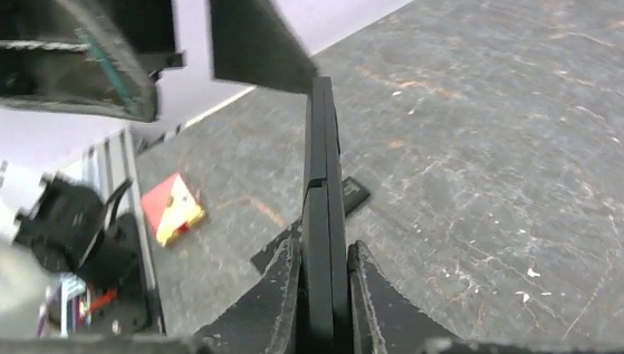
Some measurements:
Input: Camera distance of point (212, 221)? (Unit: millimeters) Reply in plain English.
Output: Measured from the camera, point (212, 221) is 617 millimeters away.
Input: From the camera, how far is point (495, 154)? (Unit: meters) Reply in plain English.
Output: The distance between the lens and point (495, 154) is 0.524 meters.
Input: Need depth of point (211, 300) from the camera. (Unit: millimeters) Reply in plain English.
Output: Point (211, 300) appears at a camera distance of 532 millimeters.
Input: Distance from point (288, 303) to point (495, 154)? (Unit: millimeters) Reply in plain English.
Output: Going straight from point (495, 154) to point (288, 303) covers 481 millimeters.
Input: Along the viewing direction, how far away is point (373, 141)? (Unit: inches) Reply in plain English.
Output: In this image, the depth of point (373, 141) is roughly 23.9 inches.
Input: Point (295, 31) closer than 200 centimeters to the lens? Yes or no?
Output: Yes.
